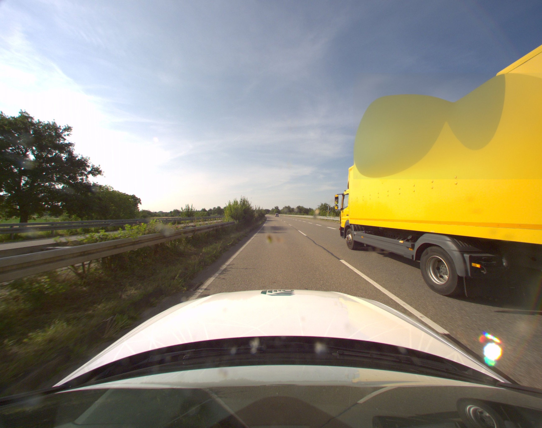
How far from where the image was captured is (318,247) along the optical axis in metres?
9.00

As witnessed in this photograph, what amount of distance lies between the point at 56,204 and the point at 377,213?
35375mm

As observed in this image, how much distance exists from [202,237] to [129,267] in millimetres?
4582

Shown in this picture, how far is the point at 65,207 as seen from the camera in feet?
83.1

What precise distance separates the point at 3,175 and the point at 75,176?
11.6 m

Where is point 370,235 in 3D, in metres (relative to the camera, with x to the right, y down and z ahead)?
(3.09, 0.73, 6.57)

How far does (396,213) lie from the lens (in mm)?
4981

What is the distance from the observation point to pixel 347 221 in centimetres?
883

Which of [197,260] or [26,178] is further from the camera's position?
[26,178]

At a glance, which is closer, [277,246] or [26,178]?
[277,246]

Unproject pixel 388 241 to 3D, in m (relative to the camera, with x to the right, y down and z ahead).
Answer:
(3.07, 0.76, 5.48)

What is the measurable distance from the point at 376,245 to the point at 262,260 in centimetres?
356

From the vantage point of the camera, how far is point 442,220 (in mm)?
3590

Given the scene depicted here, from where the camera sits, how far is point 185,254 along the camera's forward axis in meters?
6.94

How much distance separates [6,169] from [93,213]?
992 centimetres

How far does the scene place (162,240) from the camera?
236 inches

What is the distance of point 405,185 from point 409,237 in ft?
6.33

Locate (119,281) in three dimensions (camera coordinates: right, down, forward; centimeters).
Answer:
(-305, 133, 399)

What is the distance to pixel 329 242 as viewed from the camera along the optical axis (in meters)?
10.4

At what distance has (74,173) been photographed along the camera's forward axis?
89.2 feet

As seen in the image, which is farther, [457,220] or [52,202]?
[52,202]

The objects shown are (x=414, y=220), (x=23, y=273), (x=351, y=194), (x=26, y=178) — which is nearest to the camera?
(x=23, y=273)

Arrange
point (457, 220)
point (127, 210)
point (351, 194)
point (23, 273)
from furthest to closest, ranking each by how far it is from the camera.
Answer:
1. point (127, 210)
2. point (351, 194)
3. point (457, 220)
4. point (23, 273)
